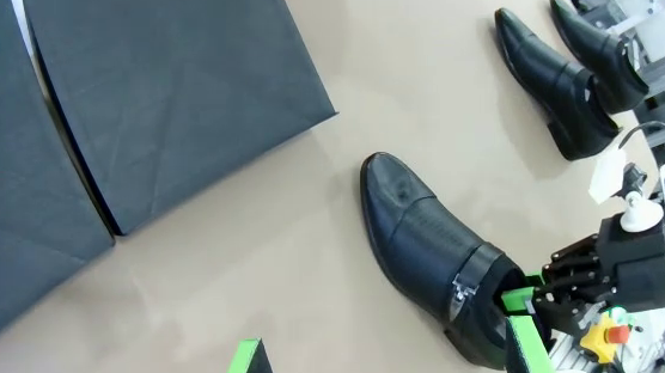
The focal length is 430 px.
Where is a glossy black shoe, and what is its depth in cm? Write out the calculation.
Position in the image: (431, 256)
Edges: (405, 293), (469, 229)
Apparent size = √((469 - 405)² + (293 - 229)²) = 91 px
Physical size ≈ 9.1 cm
Distance = focal length · physical size / apparent size = 430 · 9.1 / 91 = 43.0 cm
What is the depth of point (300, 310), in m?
0.392
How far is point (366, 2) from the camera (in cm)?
51.4
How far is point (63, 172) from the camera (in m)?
0.245
